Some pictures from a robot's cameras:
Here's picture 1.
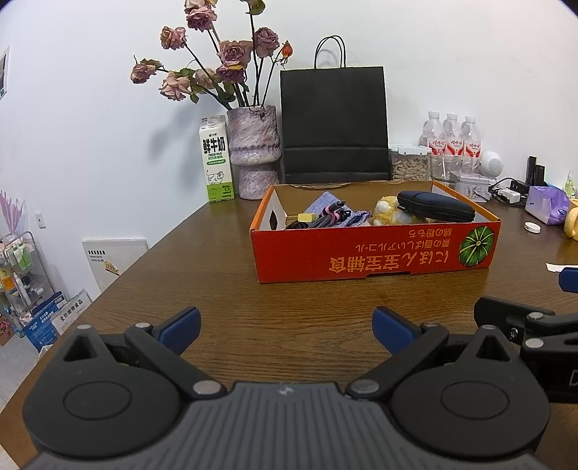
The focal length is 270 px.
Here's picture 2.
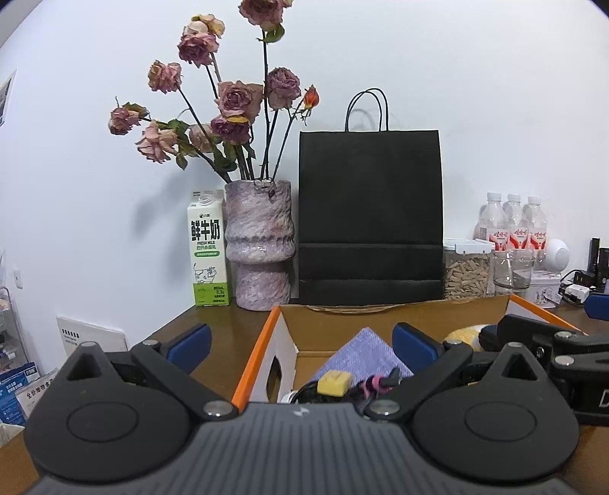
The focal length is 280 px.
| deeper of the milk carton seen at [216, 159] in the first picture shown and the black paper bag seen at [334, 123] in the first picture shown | milk carton |
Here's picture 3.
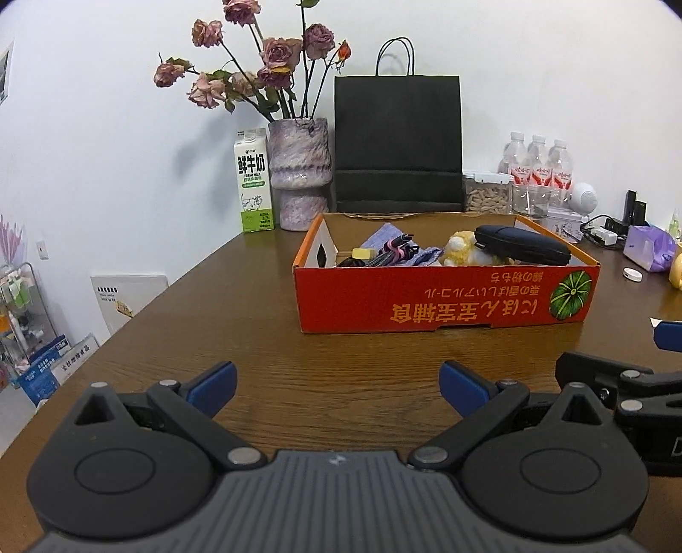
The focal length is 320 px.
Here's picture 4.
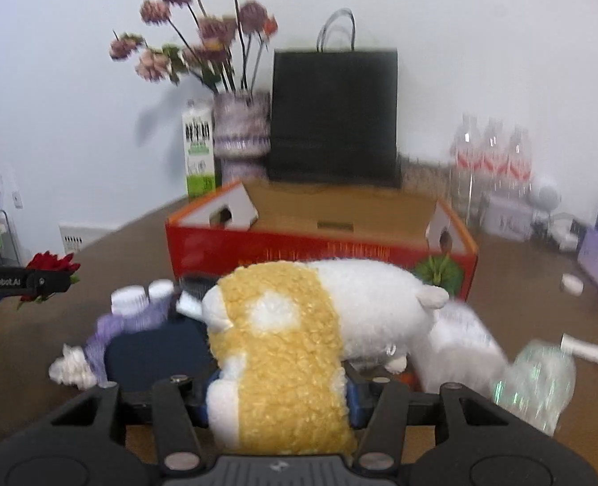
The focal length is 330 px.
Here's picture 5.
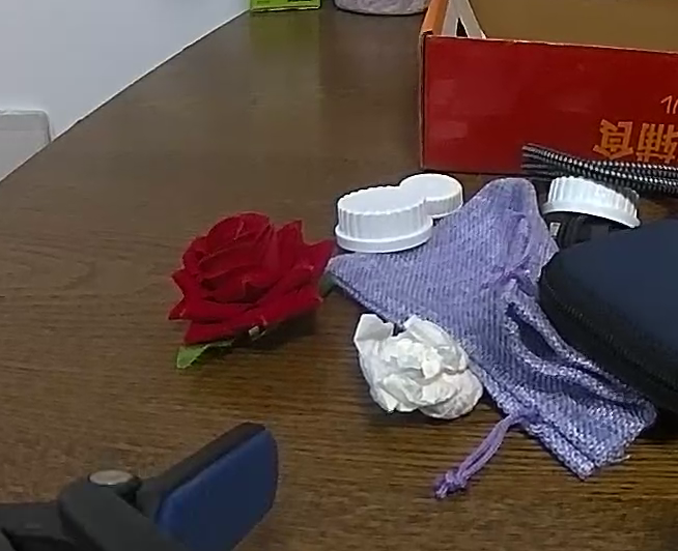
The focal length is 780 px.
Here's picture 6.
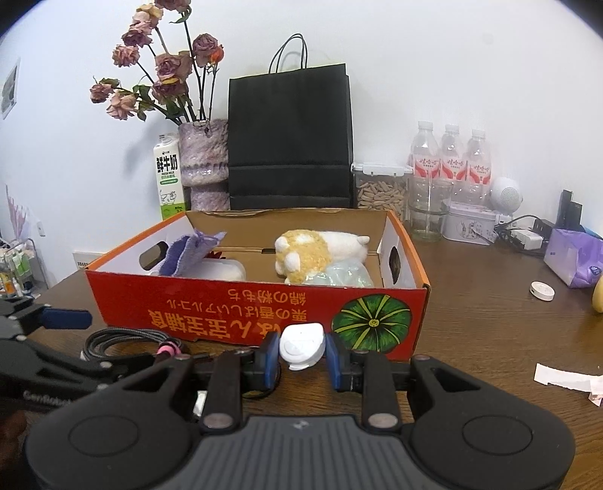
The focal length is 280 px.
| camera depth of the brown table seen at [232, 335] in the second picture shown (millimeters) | 428 |
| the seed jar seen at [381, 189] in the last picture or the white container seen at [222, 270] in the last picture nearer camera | white container |
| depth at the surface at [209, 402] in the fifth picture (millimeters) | 250 |
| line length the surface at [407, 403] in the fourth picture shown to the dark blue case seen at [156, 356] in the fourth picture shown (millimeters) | 171 |
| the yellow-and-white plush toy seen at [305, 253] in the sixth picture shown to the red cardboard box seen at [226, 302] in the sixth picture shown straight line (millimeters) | 114 |
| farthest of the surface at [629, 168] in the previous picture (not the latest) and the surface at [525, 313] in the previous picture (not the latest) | surface at [629, 168] in the previous picture (not the latest) |
